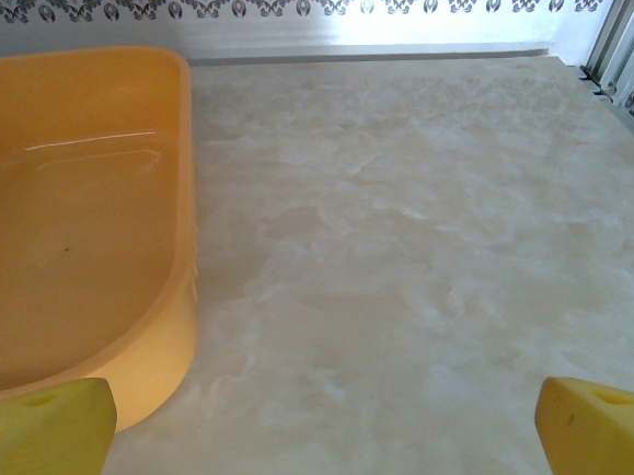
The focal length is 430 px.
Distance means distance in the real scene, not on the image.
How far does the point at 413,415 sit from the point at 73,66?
283 millimetres

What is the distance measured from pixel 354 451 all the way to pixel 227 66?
1.179ft

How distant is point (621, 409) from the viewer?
74mm

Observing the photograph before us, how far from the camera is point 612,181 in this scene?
280mm

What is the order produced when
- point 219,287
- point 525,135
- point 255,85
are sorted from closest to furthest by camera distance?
point 219,287
point 525,135
point 255,85

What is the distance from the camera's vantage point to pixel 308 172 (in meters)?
0.292

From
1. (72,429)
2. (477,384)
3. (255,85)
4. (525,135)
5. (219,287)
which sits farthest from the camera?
(255,85)

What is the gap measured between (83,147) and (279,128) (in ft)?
0.455

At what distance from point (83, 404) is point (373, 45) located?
16.55 inches

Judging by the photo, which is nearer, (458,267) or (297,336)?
(297,336)

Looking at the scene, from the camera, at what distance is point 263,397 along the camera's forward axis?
18.4 cm

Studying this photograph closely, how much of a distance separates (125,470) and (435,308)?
0.151 meters

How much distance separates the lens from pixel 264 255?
0.788 feet

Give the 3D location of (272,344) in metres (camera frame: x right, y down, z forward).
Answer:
(-0.021, 0.050, 0.202)

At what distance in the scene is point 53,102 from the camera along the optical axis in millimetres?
284

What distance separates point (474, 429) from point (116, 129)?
0.284m

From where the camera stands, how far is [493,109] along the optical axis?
0.345 metres

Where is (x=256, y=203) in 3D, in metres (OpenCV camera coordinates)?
(-0.038, -0.022, 0.271)

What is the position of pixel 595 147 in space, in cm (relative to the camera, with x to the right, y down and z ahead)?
(20.3, -6.6, 30.7)

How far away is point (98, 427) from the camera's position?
89mm

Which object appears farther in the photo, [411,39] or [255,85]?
[411,39]

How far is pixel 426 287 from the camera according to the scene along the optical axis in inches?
8.77
